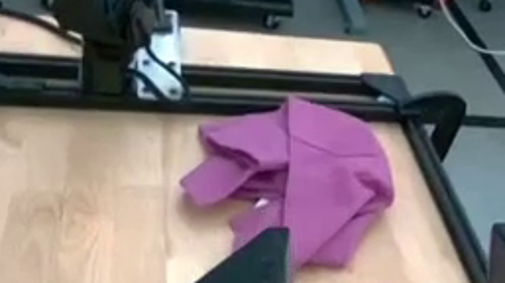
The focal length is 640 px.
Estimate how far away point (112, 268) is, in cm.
56.7
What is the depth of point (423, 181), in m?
0.75
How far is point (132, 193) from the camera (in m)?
0.64
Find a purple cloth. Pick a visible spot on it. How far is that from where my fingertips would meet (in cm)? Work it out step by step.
Where the fingertips would meet: pixel (388, 250), depth ~ 10.9 cm
Purple cloth: pixel (295, 158), depth ~ 67.6 cm
Forward = object depth - fingertip depth = 67.6 - 10.9 = 56.7 cm
Right of the fingertips ~ -4.3 cm
Down from the fingertips ~ -0.2 cm
Total distance = sqrt(forward**2 + right**2 + down**2) = sqrt(56.7**2 + (-4.3)**2 + (-0.2)**2) = 56.9 cm
